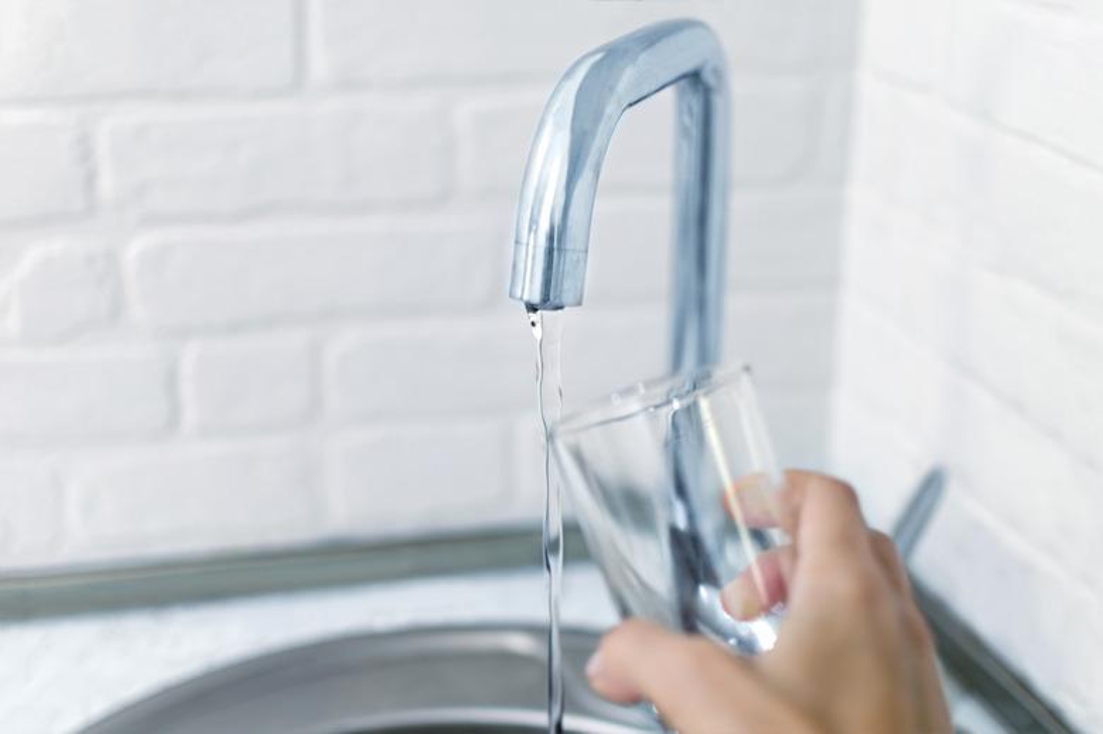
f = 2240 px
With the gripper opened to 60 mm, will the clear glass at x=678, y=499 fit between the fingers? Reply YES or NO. NO
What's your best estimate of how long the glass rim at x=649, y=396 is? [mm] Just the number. 83
